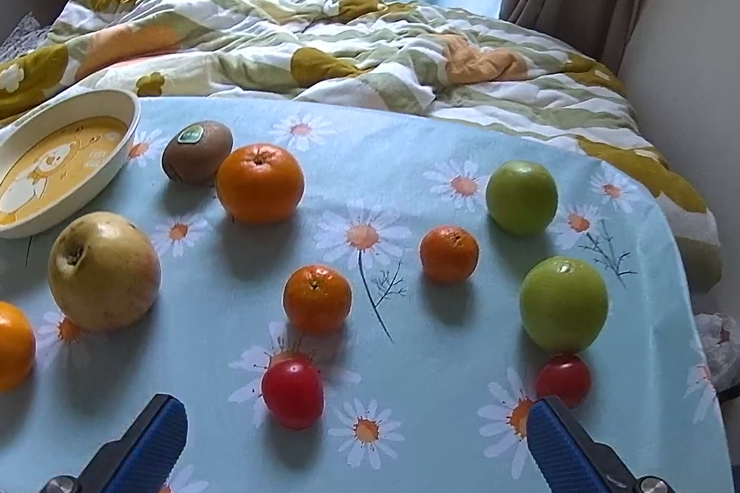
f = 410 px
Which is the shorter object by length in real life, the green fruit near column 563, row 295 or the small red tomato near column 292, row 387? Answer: The small red tomato
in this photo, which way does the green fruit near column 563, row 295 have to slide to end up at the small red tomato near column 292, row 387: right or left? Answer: Left
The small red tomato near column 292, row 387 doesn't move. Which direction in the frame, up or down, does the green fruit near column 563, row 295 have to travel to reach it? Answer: Down
